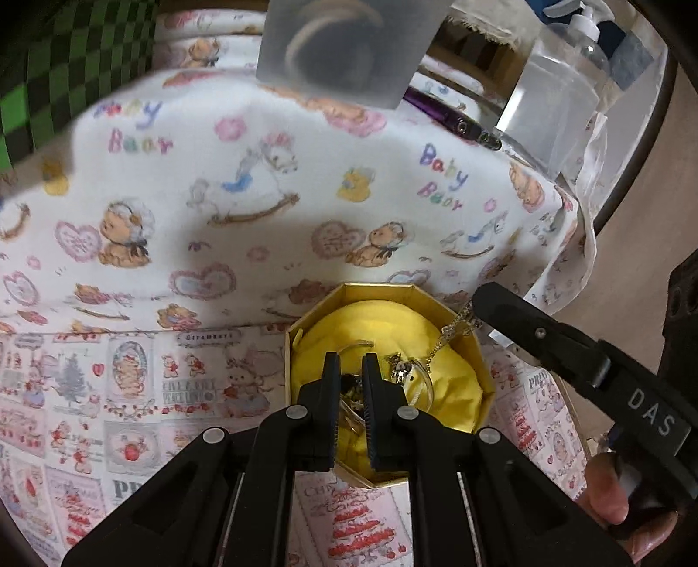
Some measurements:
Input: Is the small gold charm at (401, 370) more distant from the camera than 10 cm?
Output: yes
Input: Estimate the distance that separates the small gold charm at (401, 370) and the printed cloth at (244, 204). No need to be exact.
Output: 13 cm
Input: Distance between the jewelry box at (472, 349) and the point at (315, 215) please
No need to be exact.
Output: 12 cm
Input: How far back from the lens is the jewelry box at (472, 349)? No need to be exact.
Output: 16 cm
